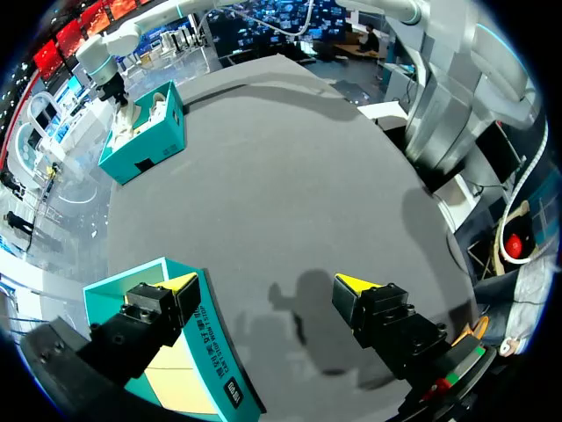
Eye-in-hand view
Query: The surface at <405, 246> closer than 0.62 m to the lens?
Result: Yes.
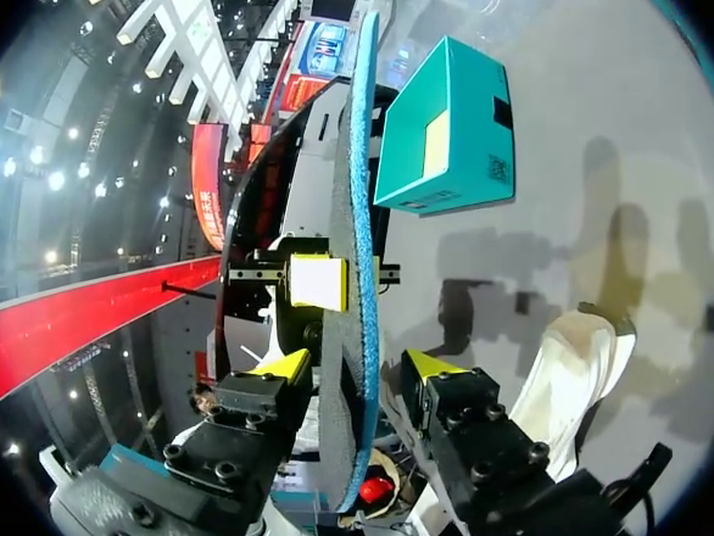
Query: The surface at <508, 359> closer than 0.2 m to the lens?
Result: No.
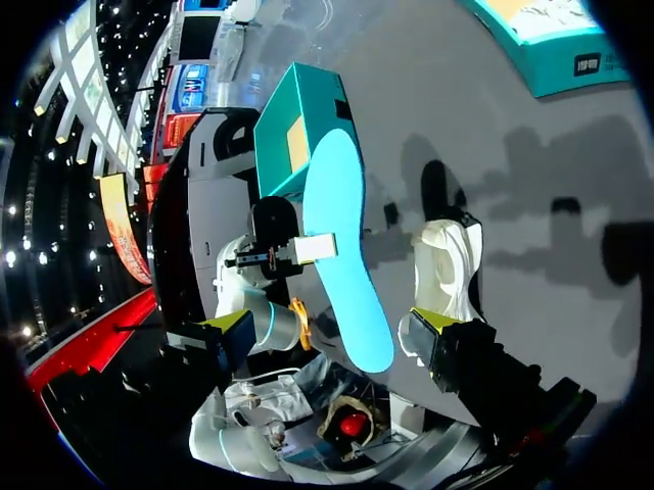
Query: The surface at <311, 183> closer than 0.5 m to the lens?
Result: Yes.
